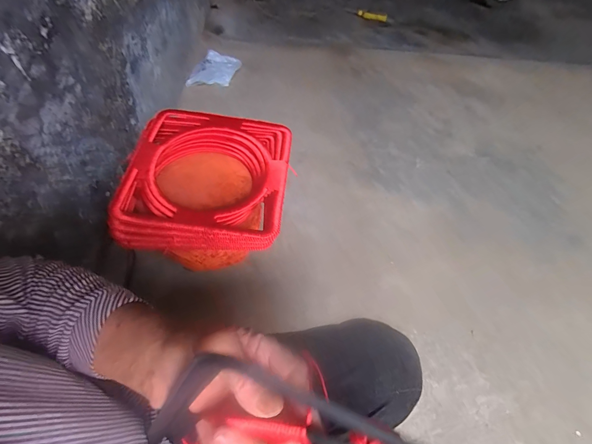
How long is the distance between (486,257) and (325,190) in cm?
57.2

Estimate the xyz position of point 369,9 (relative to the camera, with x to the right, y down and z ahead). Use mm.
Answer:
(491, -1413, 2009)

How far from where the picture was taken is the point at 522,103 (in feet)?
4.56

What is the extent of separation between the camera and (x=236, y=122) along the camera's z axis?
2.478ft

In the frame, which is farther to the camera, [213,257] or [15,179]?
[213,257]

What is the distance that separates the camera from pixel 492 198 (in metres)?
1.08

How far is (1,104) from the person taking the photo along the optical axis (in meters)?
0.47

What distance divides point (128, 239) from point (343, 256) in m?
0.60

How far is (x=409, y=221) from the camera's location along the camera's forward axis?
3.469 ft

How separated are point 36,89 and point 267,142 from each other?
466mm

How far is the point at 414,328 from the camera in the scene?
83.5 cm

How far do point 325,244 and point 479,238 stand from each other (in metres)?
0.52

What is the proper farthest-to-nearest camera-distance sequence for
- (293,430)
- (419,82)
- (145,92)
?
1. (419,82)
2. (145,92)
3. (293,430)

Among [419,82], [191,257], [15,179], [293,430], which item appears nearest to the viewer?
[293,430]

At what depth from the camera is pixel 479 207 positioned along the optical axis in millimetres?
1066

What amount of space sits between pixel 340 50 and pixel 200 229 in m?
1.46

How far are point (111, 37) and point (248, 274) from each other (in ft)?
2.37

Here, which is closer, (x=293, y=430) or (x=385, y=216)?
(x=293, y=430)

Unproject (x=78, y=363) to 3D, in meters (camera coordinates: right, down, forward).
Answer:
(-0.201, 0.131, 0.280)

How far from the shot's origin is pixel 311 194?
1089 mm

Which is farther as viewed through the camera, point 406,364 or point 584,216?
point 584,216

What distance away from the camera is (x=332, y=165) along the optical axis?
4.143 ft

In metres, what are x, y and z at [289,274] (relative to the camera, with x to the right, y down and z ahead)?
(-0.019, 0.152, 0.871)
